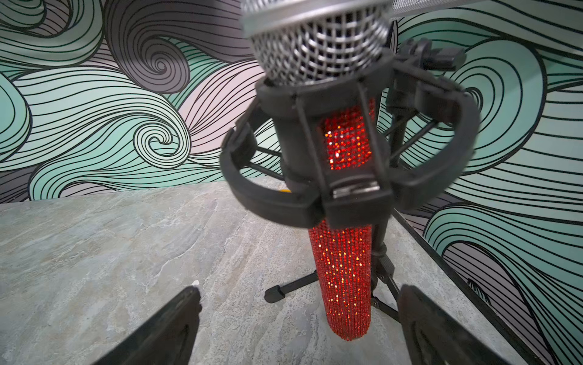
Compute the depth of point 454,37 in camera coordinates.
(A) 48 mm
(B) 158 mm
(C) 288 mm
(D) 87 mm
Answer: C
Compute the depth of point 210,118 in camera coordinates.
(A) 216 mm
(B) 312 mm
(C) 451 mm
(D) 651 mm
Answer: C
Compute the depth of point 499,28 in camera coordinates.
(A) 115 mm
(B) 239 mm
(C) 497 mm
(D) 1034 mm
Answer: B
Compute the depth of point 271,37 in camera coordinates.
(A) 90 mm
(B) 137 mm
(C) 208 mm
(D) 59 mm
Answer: D
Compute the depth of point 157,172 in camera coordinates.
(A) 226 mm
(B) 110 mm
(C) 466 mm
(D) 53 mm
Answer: C
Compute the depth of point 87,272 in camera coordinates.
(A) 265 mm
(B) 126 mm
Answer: A
